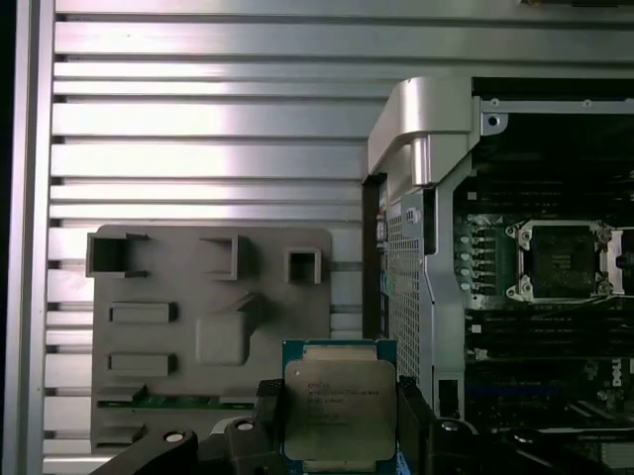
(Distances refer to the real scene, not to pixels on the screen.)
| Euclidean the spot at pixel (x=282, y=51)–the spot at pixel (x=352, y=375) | 33 centimeters |
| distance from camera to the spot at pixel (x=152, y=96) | 38 centimeters |
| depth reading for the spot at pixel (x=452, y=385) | 20 centimeters |
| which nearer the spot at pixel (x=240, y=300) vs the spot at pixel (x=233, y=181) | the spot at pixel (x=240, y=300) |
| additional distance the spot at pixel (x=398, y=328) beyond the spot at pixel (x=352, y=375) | 13 centimeters |
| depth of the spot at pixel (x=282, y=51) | 38 centimeters |
